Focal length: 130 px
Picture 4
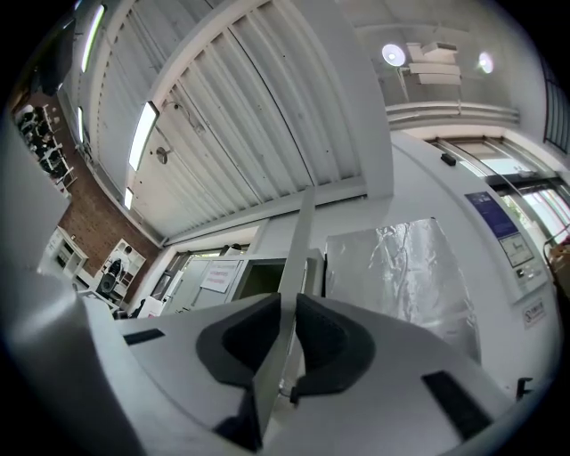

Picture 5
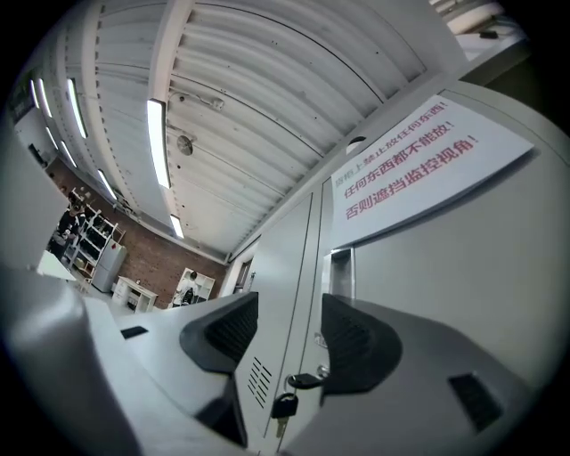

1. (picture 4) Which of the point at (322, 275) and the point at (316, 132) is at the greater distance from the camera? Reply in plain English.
Looks like the point at (316, 132).
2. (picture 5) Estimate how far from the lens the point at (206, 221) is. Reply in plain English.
The depth is 277.2 centimetres.
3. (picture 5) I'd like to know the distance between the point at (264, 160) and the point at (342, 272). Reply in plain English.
It comes to 150.8 centimetres.
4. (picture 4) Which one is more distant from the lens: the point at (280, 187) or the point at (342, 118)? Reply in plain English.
The point at (280, 187) is the farther one.
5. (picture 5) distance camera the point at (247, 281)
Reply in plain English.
Close to 38.4 centimetres.
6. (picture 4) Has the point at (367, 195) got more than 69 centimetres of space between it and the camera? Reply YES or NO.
YES.
